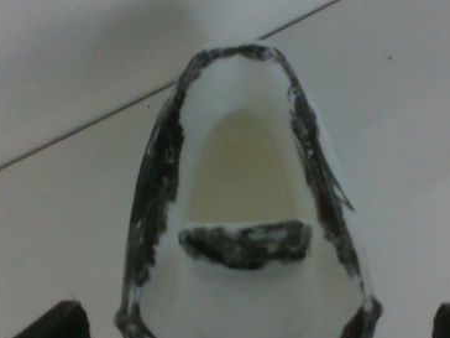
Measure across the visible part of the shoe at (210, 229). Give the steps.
Actual span ≈ 4.4 cm
Edges: (130, 229), (350, 229)
Span in pixels = 350 - 130 = 220 px
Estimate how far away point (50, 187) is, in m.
0.192
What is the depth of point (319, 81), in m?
0.197
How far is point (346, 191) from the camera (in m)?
0.186
